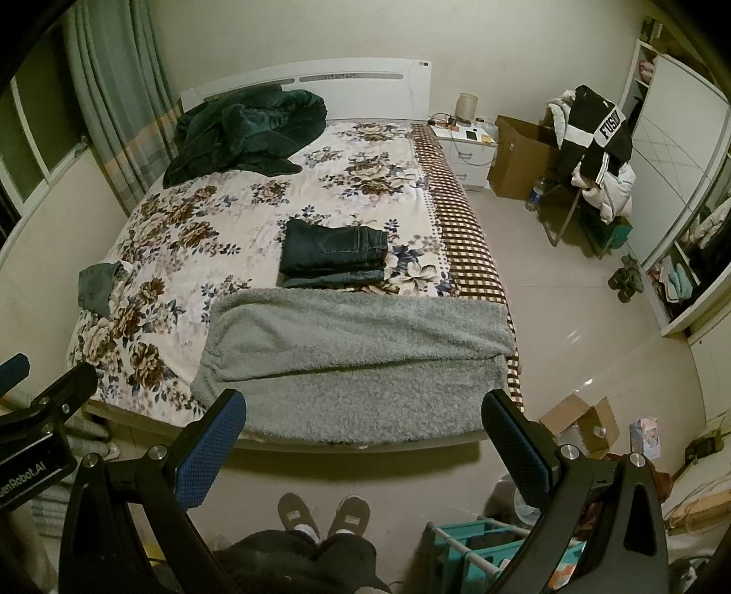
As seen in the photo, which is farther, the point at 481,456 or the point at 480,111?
the point at 480,111

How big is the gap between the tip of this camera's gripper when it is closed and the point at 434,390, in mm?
671

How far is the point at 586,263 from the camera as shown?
1659 millimetres

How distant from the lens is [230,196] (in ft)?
3.86

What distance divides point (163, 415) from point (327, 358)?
57.8cm

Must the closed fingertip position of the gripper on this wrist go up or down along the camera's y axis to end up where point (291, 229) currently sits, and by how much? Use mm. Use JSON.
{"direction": "up", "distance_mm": 310}

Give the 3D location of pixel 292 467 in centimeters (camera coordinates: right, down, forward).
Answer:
(-29.7, 66.7, 103.0)

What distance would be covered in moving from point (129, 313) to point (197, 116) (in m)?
1.49

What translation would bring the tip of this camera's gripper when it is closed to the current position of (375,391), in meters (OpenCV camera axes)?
(0.035, 0.185, 0.615)

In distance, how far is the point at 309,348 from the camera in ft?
2.54

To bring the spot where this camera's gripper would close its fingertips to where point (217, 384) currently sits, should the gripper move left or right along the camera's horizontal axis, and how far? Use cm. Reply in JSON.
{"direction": "left", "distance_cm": 42.8}

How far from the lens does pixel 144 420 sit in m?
0.70

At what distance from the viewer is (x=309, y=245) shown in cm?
86.8

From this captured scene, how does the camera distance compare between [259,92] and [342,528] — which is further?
[259,92]

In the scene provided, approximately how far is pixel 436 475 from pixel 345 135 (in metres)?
1.93

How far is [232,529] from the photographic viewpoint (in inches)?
33.56

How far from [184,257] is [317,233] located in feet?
1.92

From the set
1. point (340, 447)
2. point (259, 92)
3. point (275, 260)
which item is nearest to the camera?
point (340, 447)

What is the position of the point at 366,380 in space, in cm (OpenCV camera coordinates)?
(1.2, 19.3, 75.6)

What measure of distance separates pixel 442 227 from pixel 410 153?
2.209 ft

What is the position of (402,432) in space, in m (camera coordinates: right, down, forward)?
(0.106, 0.325, 0.692)

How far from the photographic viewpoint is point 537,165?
5.364 ft

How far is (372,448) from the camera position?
729mm

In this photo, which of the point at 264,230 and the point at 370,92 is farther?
the point at 370,92

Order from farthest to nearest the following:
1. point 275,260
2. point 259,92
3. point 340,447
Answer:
point 259,92 > point 275,260 > point 340,447

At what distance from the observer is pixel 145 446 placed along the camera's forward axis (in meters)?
0.96

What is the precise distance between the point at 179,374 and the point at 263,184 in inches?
37.45
